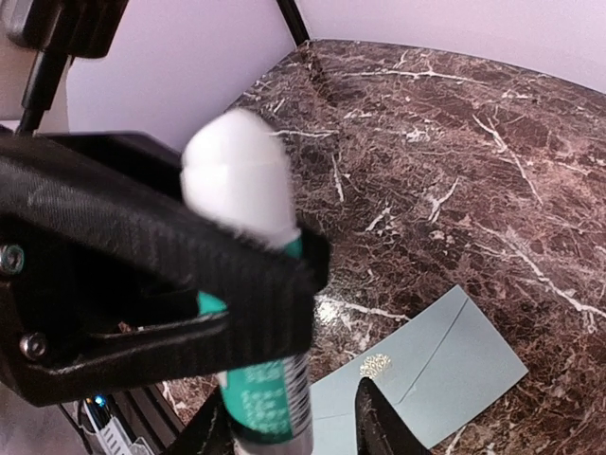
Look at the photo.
depth at pixel (222,155)	57 millimeters.
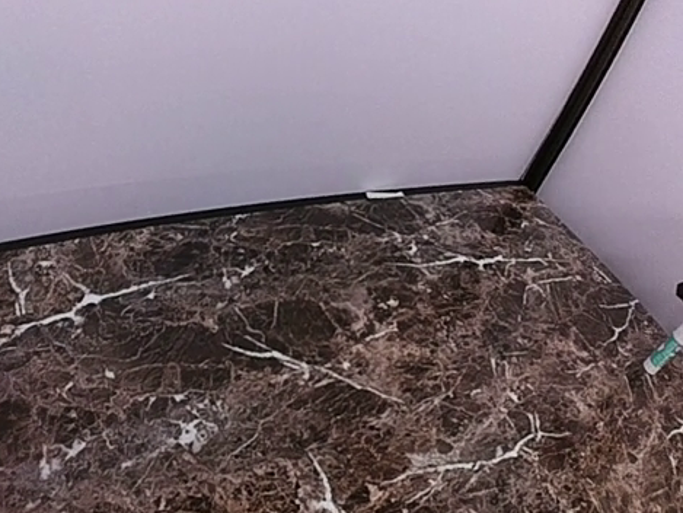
depth at pixel (673,196)	708 millimeters.
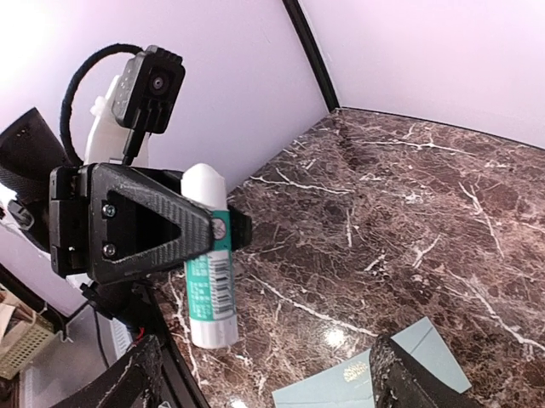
depth at pixel (25,209)	211 millimeters.
